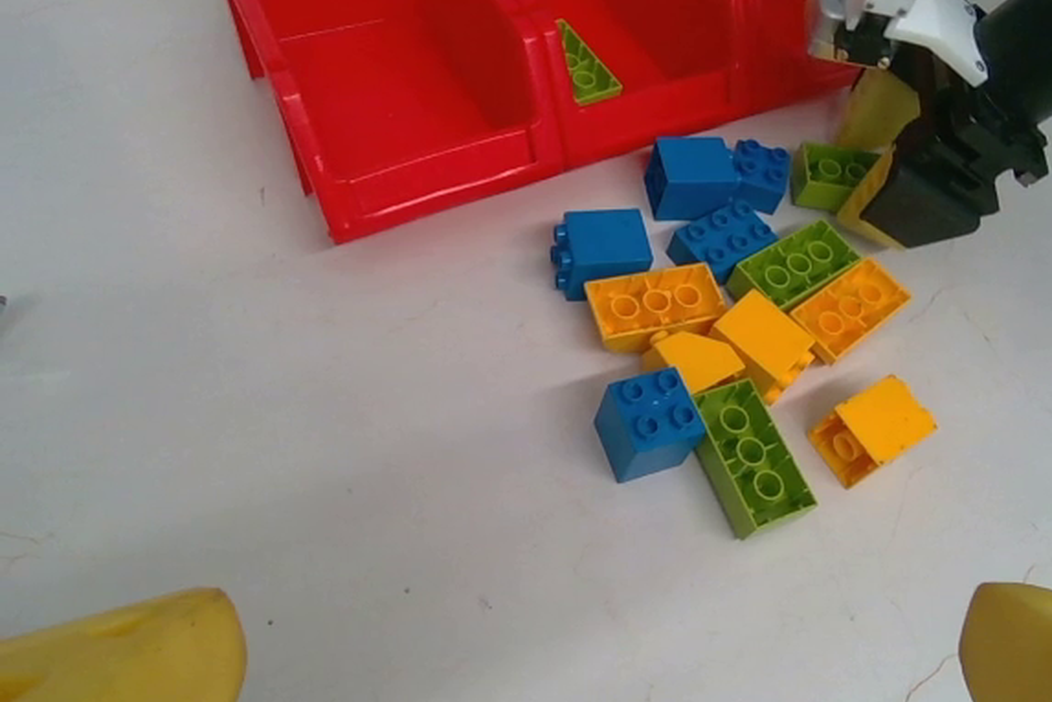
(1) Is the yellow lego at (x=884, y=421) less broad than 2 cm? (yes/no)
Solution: No.
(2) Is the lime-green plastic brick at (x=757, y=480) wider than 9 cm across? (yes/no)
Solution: No.
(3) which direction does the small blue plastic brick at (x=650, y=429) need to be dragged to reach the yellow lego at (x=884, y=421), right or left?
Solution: Right.
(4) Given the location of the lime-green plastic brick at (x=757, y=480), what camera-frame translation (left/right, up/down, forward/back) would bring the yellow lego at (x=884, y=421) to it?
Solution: 5.9 cm to the left, 2.4 cm down and 1.1 cm back.
